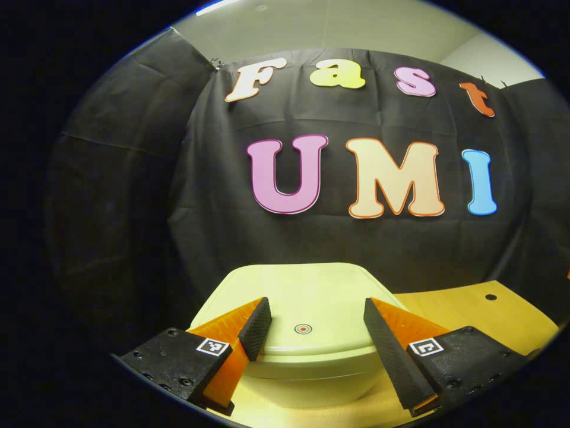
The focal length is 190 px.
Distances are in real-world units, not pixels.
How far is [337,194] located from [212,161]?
0.512 m

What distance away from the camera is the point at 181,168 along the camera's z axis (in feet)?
2.338

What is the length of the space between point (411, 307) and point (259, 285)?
20.52 inches

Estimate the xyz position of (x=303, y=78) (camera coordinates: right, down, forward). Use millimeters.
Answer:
(40, -626, 588)

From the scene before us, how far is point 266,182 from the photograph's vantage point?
641 mm

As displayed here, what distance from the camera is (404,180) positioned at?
1.662ft

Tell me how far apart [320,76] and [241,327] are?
86.8 cm

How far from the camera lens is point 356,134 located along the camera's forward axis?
0.547m

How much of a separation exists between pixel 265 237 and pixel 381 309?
0.596 metres

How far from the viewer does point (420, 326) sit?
7.4 centimetres

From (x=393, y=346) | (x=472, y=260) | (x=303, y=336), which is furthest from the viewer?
(x=472, y=260)

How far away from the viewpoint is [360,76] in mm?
531

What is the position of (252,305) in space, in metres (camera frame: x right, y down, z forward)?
(-0.029, 0.082, 0.135)

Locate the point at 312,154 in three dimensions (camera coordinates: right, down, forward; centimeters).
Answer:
(8.3, -21.7, 58.2)

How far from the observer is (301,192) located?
1.997 feet

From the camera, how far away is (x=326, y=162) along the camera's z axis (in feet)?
1.887

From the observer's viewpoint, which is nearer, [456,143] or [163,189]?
[456,143]

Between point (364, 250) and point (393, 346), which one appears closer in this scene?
point (393, 346)

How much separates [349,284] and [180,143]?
850 mm

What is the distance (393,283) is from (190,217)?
843 millimetres

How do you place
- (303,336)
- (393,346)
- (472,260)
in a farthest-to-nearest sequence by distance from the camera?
(472,260) > (303,336) > (393,346)

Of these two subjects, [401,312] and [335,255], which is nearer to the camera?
[401,312]

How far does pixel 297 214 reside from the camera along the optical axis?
0.625m
